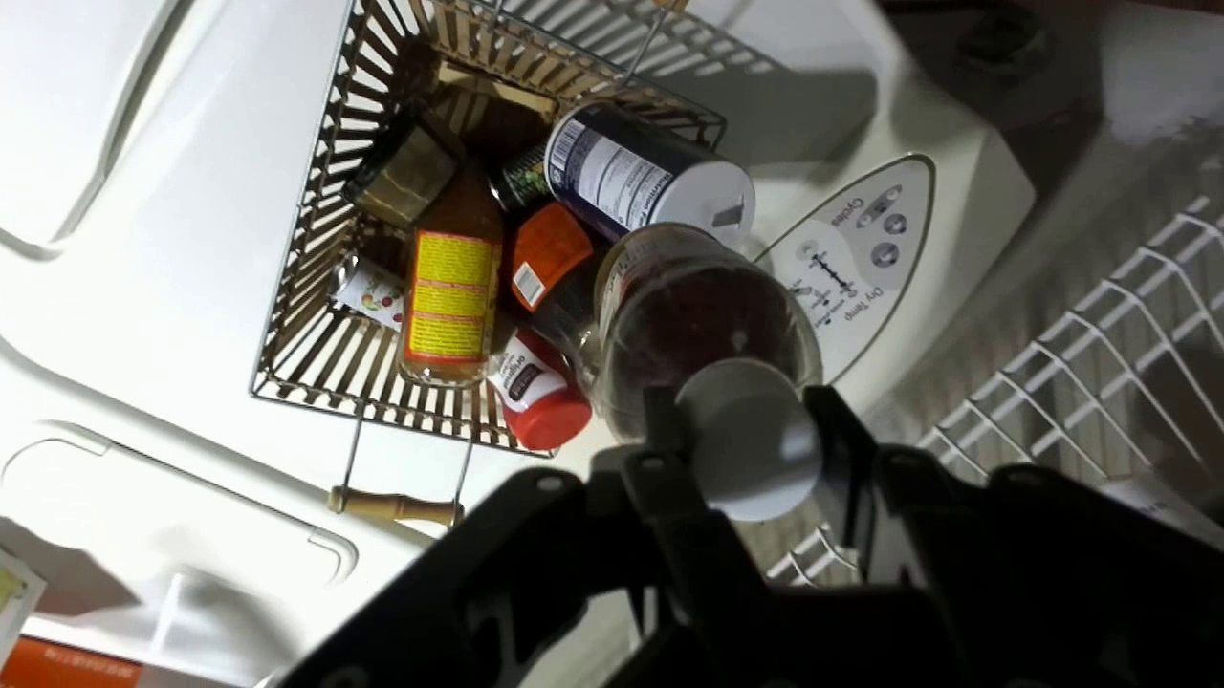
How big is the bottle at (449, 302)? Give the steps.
Actual size ≈ 16.6 cm
Opposite edges: (441, 385), (464, 164)
Size in pixels = √((464 - 441)² + (385 - 164)²) = 222 px
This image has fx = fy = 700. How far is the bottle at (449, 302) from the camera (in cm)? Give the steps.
Depth = focal length × actual size / size in pixels = 700 × 16.6 / 222 = 52.3 cm
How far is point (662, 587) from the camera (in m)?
0.099
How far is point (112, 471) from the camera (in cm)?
64.5
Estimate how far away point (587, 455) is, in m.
0.685
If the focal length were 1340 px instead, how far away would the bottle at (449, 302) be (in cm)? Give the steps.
Depth = focal length × actual size / size in pixels = 1340 × 16.6 / 222 = 100.2 cm
